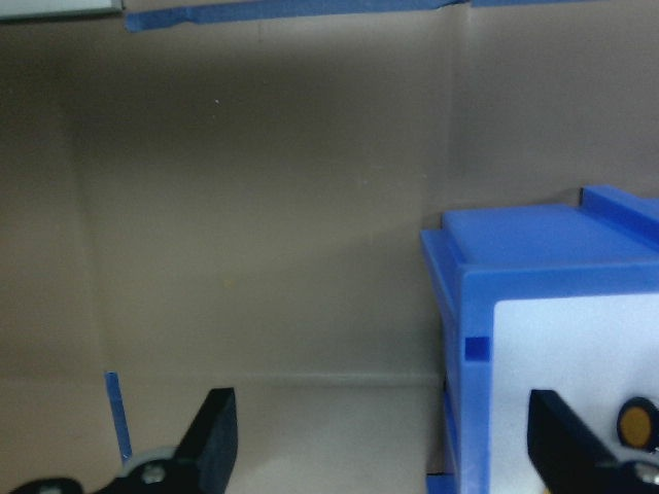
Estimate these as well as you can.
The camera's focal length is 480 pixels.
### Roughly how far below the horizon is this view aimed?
About 73 deg

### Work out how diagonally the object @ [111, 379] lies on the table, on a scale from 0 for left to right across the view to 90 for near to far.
About 87 deg

